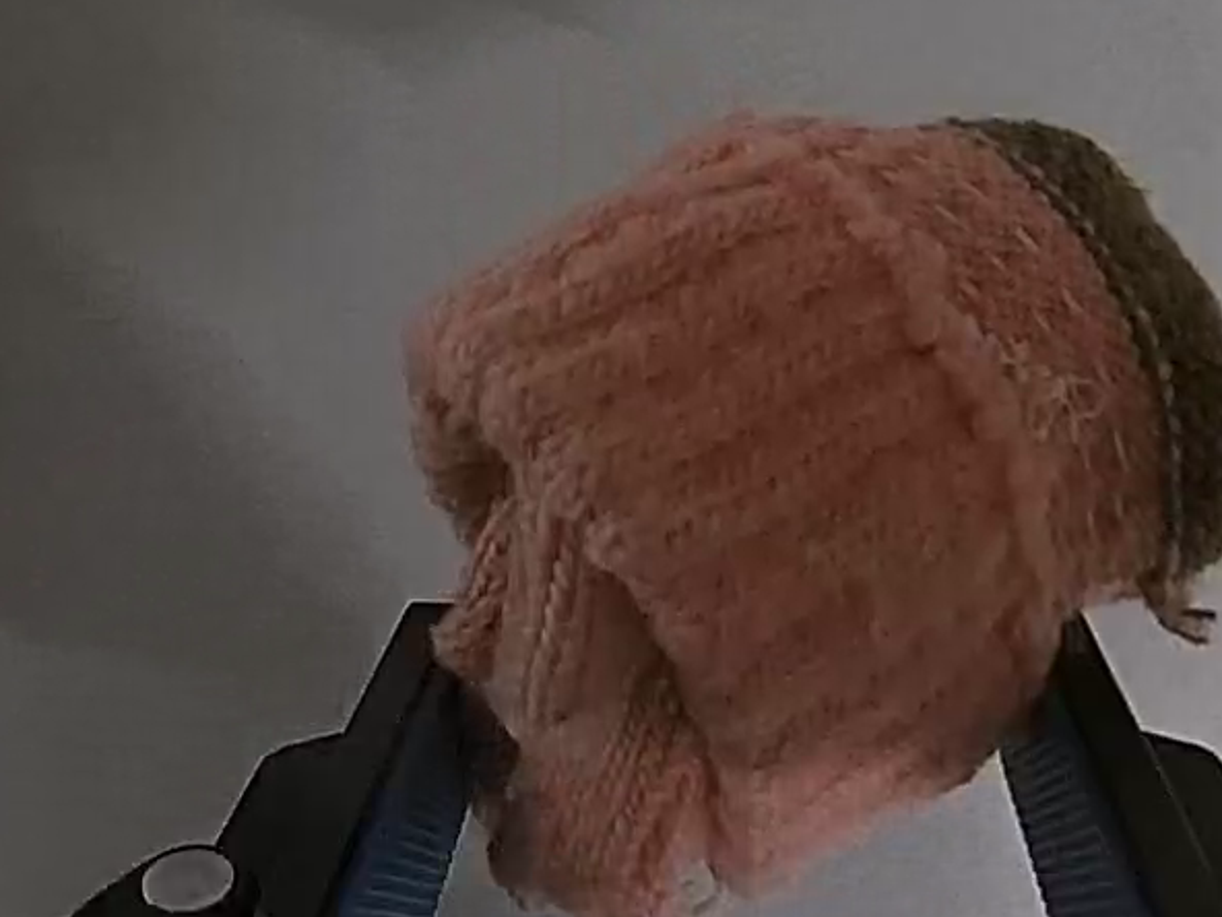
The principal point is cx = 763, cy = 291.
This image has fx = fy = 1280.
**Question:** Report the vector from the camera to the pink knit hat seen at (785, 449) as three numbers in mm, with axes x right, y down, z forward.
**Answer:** [3, 9, 86]

